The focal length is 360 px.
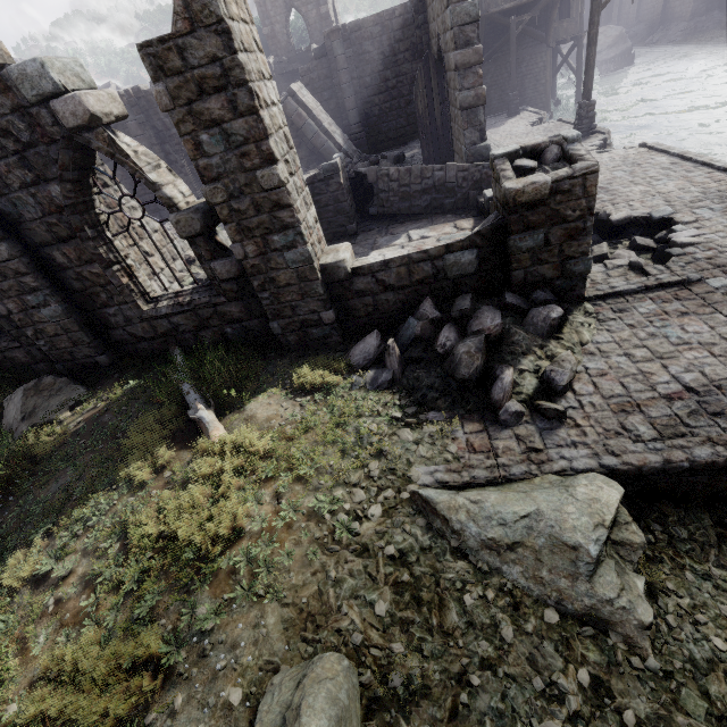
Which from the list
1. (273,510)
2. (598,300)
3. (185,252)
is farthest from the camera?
(185,252)

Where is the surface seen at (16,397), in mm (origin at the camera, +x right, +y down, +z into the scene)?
(-7209, 696, 7551)

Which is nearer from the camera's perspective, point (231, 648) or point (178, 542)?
point (231, 648)

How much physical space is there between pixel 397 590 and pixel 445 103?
53.8 feet

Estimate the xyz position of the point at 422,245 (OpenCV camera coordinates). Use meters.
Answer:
(1.13, -2.28, 7.04)

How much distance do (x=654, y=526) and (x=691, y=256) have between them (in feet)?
19.2

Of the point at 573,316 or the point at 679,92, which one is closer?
the point at 573,316

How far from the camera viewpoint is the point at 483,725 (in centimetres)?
291

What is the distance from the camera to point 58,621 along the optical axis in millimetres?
4090

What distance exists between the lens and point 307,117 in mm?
17109

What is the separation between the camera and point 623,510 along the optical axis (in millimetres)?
3928

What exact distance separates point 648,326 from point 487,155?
25.3 ft

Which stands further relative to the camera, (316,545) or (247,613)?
(316,545)

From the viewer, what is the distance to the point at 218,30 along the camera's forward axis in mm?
4668

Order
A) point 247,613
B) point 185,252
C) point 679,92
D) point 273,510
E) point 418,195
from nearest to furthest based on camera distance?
point 247,613, point 273,510, point 418,195, point 185,252, point 679,92

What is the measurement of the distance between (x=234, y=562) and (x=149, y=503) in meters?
1.73

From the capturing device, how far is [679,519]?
14.3 feet

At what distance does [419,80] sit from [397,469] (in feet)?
48.9

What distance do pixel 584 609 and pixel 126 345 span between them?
9.42 metres

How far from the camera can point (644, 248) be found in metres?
8.52

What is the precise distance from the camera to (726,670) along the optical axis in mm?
3217

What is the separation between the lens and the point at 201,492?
4.75 m

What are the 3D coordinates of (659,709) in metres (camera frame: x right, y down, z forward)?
(2.42, 2.82, 2.97)
